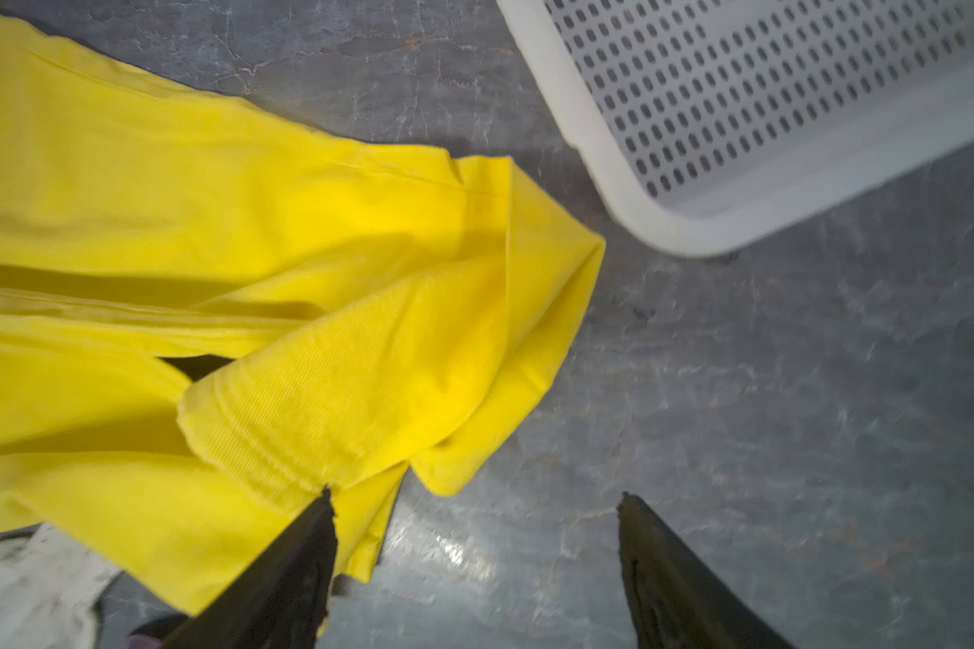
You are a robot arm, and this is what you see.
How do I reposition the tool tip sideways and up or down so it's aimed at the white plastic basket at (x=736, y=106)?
right: 178 millimetres / up: 92 millimetres

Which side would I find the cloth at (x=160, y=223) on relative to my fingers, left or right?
left

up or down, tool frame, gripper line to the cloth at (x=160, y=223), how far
up: 20 millimetres

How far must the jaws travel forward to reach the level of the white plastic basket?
221 millimetres

